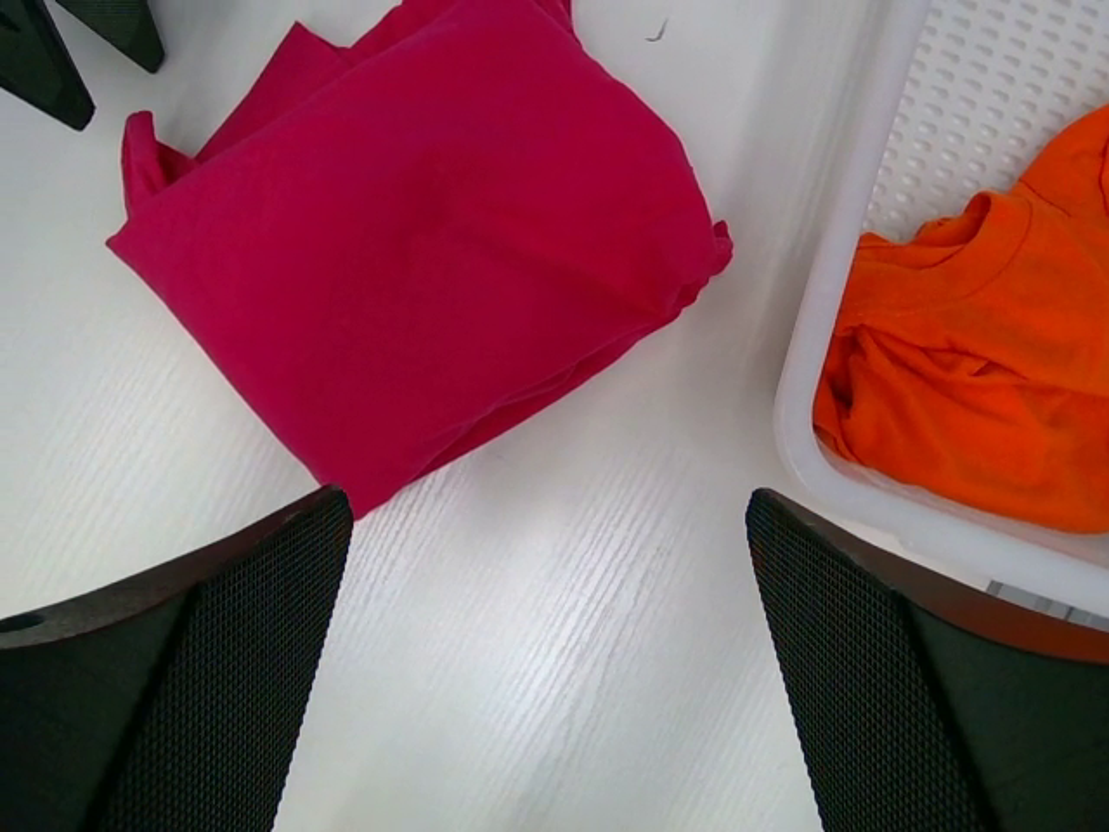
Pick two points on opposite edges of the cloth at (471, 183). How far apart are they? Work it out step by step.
True size ≈ 22.2 cm
Endpoints: (199, 343), (630, 91)
Size in pixels = √((630 - 199)² + (343 - 91)²) = 499 px
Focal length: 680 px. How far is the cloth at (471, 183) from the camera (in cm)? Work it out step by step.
Depth = focal length × true size / size in pixels = 680 × 22.2 / 499 = 30.3 cm
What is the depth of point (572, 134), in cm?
29.9
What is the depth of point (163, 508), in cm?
33.2
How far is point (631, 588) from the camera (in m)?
0.340
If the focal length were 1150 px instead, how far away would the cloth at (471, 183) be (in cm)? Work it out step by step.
Depth = focal length × true size / size in pixels = 1150 × 22.2 / 499 = 51.2 cm
